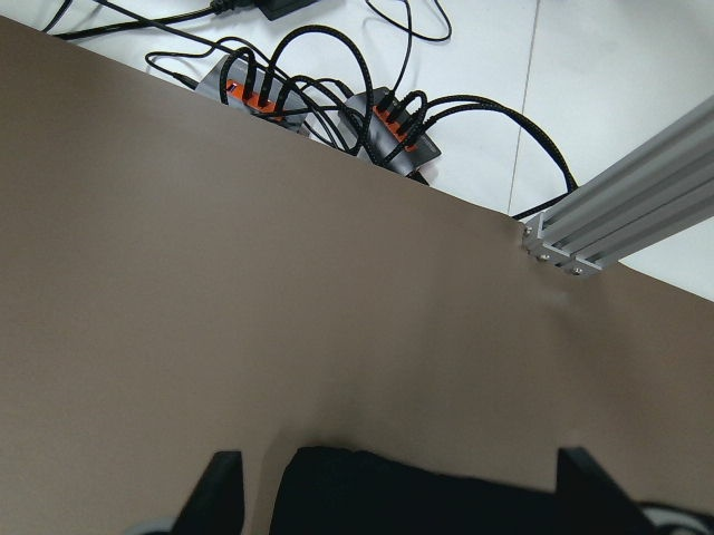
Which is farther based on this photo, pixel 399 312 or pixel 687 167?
pixel 399 312

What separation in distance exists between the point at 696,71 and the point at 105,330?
30.92 inches

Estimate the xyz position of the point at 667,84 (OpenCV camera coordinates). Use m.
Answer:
(0.397, -0.239, 0.662)

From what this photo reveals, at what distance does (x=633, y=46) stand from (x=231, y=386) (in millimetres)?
671

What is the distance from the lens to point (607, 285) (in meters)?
0.435

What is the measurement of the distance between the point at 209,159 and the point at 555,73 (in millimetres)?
429

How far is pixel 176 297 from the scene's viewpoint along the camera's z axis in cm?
32.6

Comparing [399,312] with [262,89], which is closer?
[399,312]

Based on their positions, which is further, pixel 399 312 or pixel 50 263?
pixel 399 312

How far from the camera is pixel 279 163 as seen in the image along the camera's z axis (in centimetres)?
38.4

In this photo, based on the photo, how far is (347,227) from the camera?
0.382 m

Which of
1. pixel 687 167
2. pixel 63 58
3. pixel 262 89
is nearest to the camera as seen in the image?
pixel 687 167

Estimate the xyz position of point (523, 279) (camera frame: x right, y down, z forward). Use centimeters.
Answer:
(13.1, 0.7, 41.1)

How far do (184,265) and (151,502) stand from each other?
0.140 m

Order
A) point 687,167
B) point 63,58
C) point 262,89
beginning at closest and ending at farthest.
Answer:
point 687,167, point 63,58, point 262,89

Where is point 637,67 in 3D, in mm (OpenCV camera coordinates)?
(355, -258, 656)

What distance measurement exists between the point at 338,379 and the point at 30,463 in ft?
0.569

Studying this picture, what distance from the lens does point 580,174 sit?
1.753 ft

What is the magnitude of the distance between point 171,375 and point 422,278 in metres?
0.185

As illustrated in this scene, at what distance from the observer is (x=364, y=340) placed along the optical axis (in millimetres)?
353

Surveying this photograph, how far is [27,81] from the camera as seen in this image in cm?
35.0

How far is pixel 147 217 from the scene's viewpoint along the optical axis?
0.341 meters

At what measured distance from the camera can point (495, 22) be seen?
1.973ft
